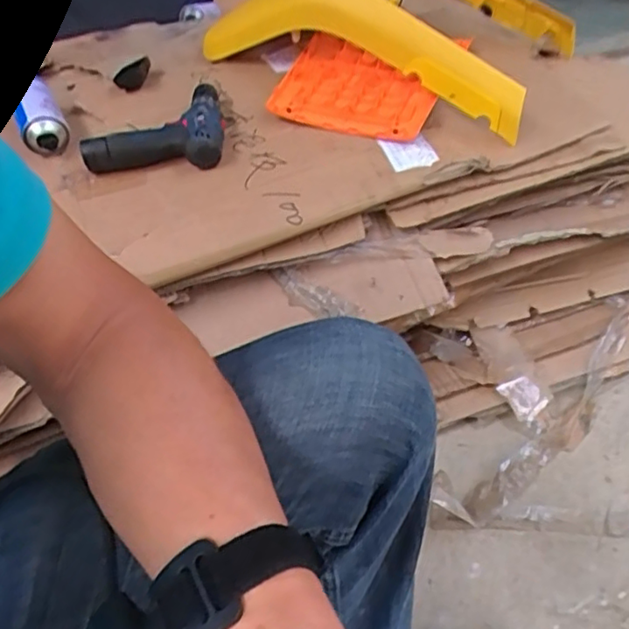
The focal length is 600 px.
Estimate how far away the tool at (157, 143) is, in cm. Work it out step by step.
Opposite edges: (89, 170), (220, 108)
Real size across the line of sight ~ 21.6 cm
Apparent size = sqrt((220 - 89)**2 + (170 - 108)**2) = 145 px
Distance from the camera = focal length * real size / apparent size = 600 * 21.6 / 145 = 89.4 cm
